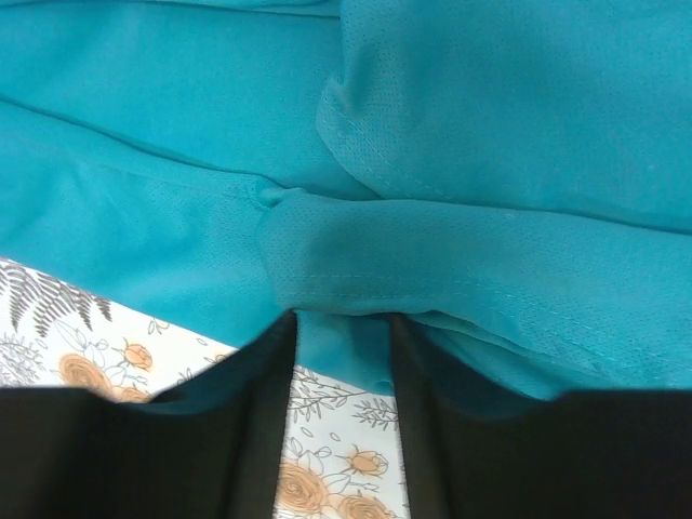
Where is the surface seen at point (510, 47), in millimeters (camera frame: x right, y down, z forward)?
(47, -62, 121)

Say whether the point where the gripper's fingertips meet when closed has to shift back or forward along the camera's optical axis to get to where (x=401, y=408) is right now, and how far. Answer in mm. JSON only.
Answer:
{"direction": "back", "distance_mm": 37}

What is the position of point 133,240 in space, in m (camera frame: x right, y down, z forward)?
(-0.100, -0.011, 0.199)

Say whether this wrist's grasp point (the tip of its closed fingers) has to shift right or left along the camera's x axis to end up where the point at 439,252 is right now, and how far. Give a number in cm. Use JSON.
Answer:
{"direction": "right", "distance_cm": 3.2}

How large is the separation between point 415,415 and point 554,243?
0.074m

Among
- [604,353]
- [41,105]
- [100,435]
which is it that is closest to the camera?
[100,435]

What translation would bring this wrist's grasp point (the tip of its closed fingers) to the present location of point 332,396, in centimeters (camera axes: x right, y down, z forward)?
(-0.5, 4.5, 5.7)

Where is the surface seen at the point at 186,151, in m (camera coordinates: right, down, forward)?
(-0.066, -0.046, 0.174)

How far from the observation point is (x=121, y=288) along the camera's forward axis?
210 mm

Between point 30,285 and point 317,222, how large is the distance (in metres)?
0.204

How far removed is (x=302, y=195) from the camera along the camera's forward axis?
0.153 meters

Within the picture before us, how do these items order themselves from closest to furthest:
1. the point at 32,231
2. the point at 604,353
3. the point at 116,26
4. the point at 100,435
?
the point at 100,435, the point at 604,353, the point at 116,26, the point at 32,231

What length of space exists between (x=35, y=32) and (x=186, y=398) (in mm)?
186

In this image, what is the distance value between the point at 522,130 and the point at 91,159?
7.07 inches

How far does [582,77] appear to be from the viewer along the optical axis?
0.395ft

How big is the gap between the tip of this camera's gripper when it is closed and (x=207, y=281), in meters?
0.078

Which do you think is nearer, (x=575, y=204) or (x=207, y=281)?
(x=575, y=204)

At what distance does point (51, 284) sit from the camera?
23.9cm

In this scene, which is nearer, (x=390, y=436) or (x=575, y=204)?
(x=575, y=204)

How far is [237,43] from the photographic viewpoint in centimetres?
15.0

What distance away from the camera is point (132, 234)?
19.8 cm

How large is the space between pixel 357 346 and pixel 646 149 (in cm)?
11.3

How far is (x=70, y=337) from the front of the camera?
0.252 meters

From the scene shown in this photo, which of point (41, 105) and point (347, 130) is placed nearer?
point (347, 130)

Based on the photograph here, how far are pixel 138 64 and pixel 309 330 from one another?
0.124m

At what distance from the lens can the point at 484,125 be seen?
130 mm

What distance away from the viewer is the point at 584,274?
12.9cm
